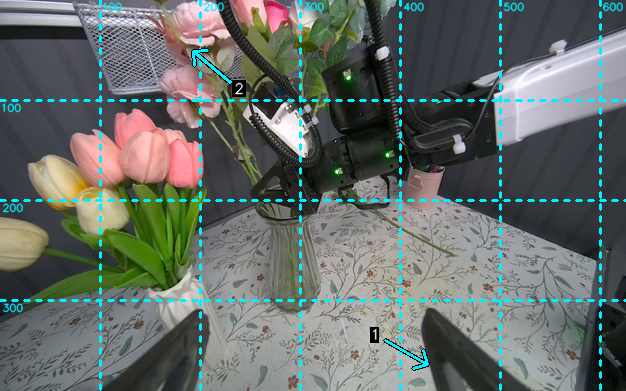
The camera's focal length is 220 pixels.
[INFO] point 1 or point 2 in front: point 2
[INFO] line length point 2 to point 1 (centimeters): 51.0
